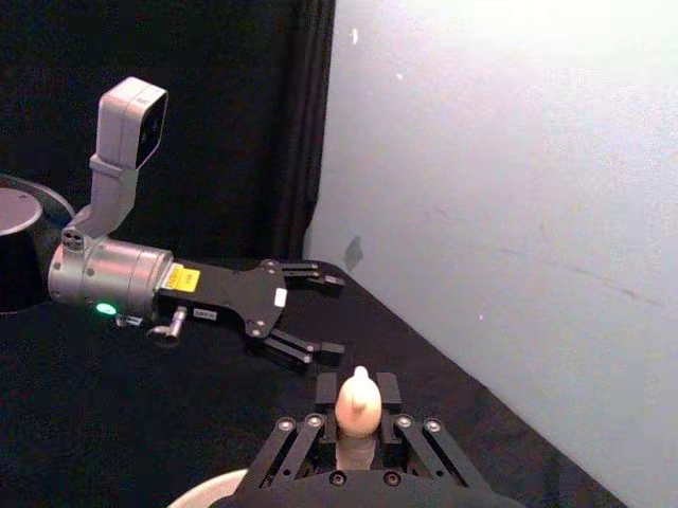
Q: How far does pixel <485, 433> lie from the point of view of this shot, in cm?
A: 42.3 cm
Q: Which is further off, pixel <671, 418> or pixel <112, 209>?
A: pixel <671, 418>
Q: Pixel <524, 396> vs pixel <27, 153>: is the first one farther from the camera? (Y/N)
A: N
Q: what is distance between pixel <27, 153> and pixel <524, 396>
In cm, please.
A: 89.2 cm
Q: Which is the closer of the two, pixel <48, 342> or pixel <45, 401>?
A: pixel <45, 401>
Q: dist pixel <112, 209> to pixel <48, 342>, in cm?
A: 29.2 cm
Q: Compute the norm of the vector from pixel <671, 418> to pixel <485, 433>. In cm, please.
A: 15.6 cm
